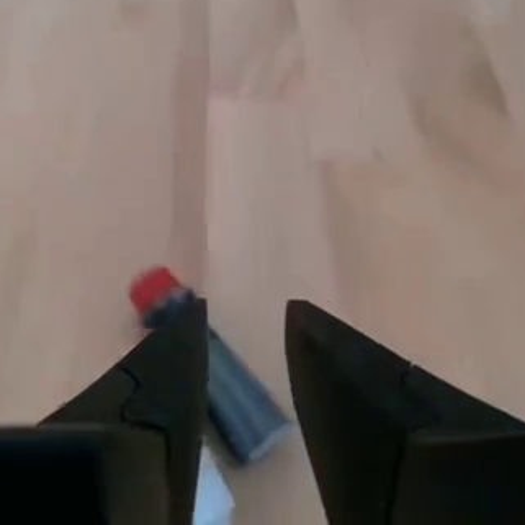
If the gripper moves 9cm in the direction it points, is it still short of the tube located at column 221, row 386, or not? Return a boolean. false
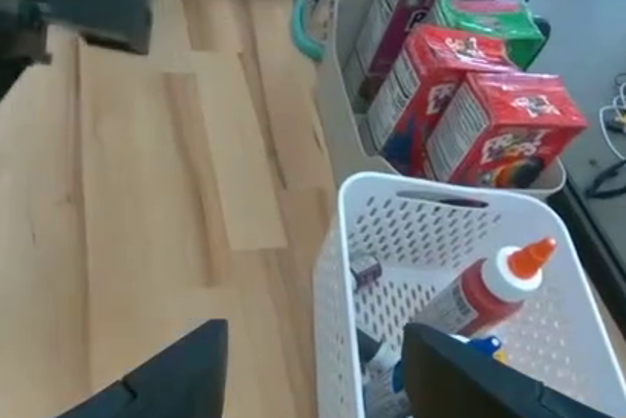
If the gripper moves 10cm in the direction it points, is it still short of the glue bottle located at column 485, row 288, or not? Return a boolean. true
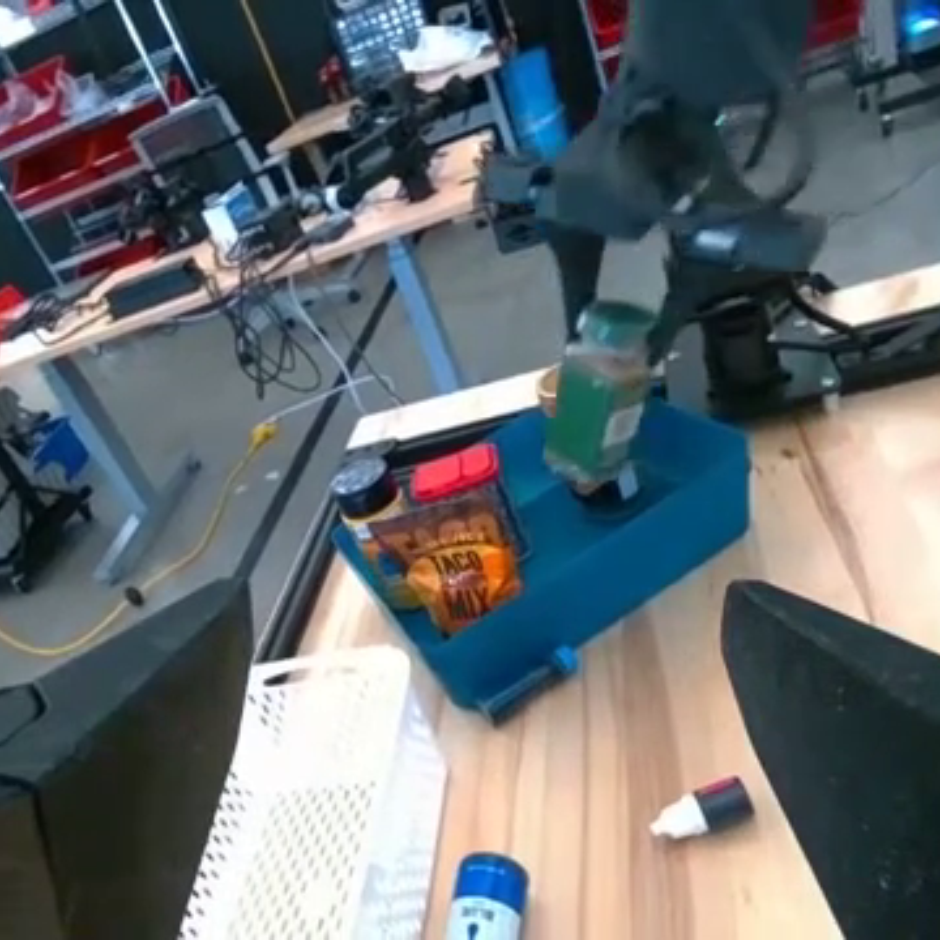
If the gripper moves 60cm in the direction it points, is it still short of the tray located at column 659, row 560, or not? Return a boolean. false
